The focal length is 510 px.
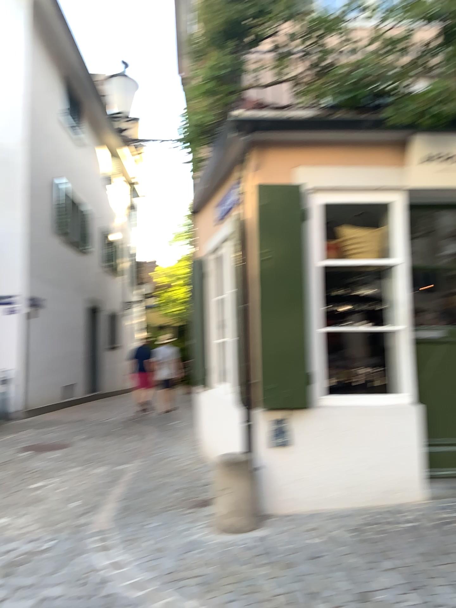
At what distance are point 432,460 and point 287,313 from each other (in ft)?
5.97

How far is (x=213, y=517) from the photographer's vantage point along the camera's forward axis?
342 cm

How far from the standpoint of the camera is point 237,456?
3543 millimetres

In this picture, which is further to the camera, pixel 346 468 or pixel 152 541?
pixel 346 468

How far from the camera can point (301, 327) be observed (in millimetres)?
3717

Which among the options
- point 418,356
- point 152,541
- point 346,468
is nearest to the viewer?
point 152,541

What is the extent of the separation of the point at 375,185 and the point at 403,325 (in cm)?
111

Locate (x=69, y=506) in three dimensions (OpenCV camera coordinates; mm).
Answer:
(-1305, 1720, 4172)

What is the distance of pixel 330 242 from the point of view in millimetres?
4066

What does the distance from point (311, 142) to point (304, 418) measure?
2108 millimetres

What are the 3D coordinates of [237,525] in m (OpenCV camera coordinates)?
(0.07, 1.49, 3.31)

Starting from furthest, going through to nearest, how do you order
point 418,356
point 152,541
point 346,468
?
point 418,356 > point 346,468 > point 152,541

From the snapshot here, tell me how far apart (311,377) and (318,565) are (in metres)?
1.29

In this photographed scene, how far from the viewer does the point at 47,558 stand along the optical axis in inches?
124

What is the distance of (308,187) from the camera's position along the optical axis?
3.91m

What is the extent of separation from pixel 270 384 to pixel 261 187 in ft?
4.89

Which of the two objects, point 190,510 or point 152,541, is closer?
point 152,541

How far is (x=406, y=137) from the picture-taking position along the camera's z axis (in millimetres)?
3896

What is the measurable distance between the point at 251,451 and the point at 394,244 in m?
1.93

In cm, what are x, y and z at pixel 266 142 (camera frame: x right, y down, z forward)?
(31, -122, 398)

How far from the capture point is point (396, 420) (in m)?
3.77

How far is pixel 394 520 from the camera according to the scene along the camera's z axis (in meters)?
3.39
